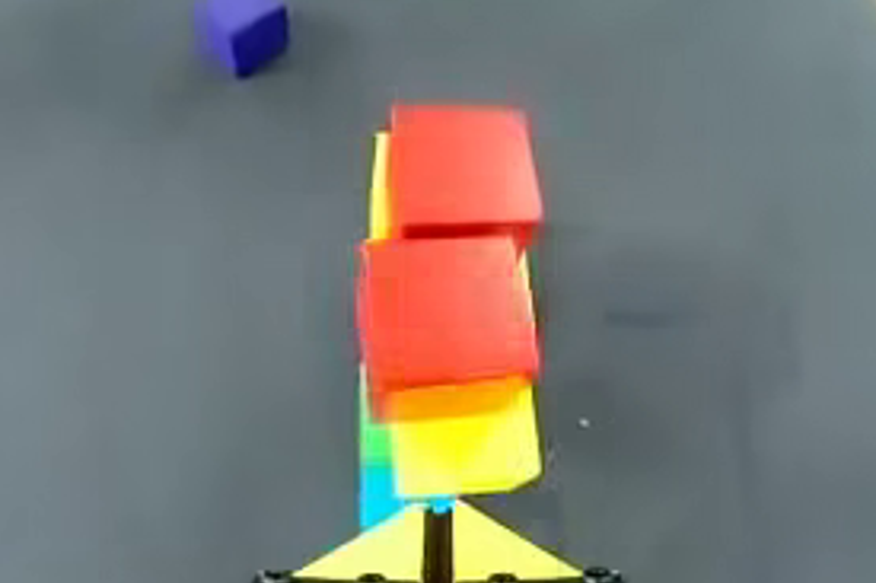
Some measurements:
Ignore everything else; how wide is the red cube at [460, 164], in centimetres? Approximately 3.0 centimeters.
